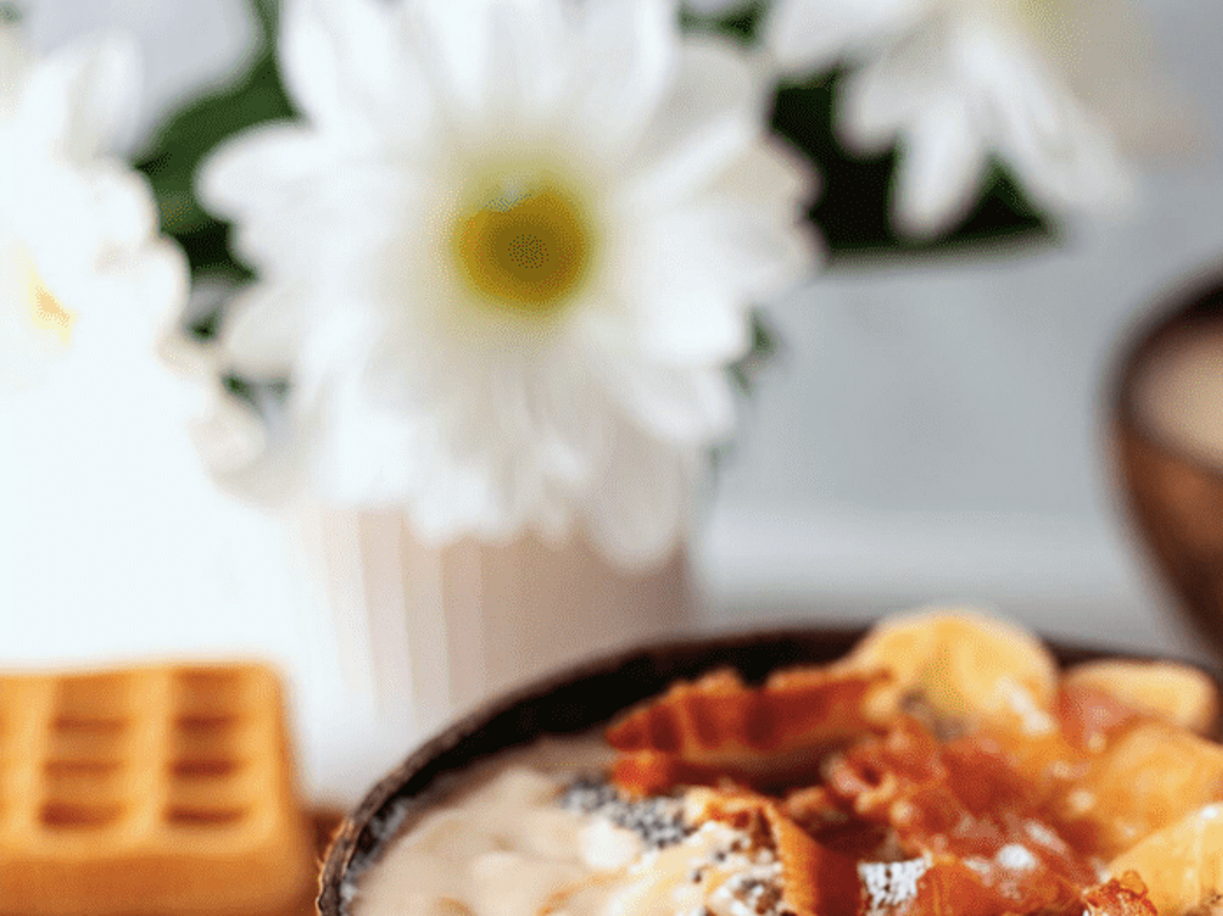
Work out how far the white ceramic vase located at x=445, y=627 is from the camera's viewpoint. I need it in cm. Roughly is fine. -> About 57 centimetres
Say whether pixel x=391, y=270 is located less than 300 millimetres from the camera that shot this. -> No
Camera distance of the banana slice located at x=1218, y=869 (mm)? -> About 401 millimetres
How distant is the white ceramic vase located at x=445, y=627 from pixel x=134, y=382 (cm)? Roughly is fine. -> About 11 centimetres
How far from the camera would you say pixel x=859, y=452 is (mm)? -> About 735 millimetres
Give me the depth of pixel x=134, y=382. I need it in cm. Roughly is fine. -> About 47 centimetres
